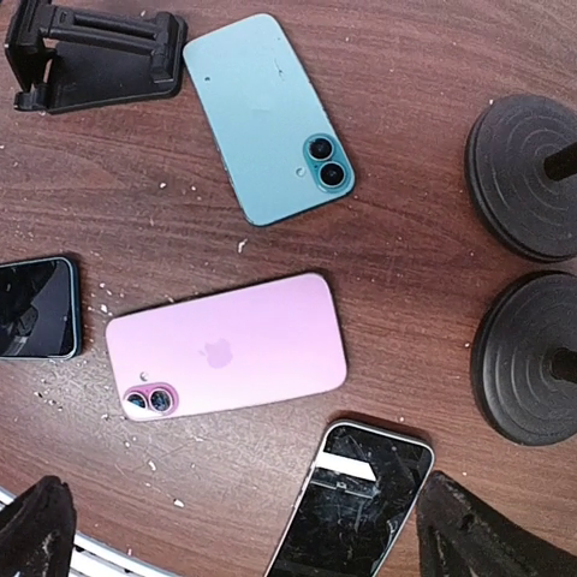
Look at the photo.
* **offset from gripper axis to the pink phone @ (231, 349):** 5 millimeters to the left, 45 millimeters down
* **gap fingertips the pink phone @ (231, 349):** 151 millimeters
